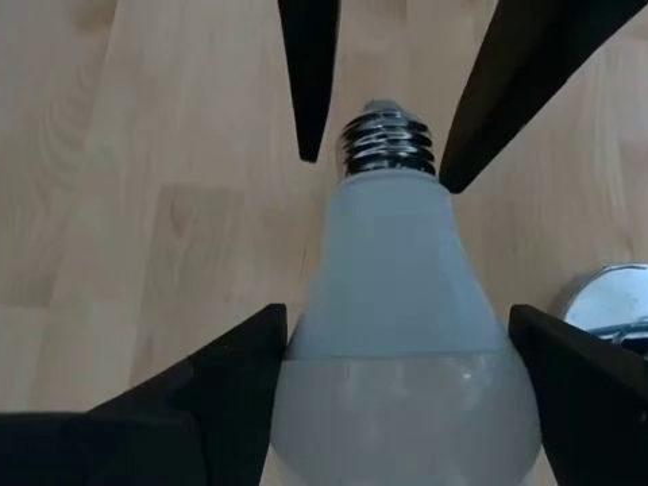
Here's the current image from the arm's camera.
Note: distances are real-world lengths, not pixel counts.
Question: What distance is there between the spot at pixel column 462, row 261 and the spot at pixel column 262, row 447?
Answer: approx. 0.057 m

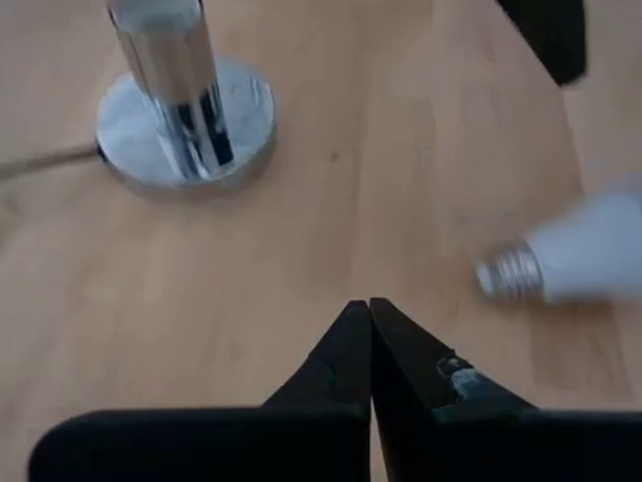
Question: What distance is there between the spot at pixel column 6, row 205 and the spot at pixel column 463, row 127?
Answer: approx. 0.261 m

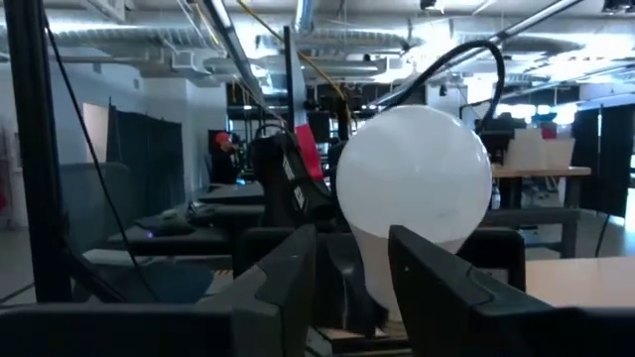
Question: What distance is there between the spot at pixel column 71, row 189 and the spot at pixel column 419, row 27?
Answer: approx. 4.221 m

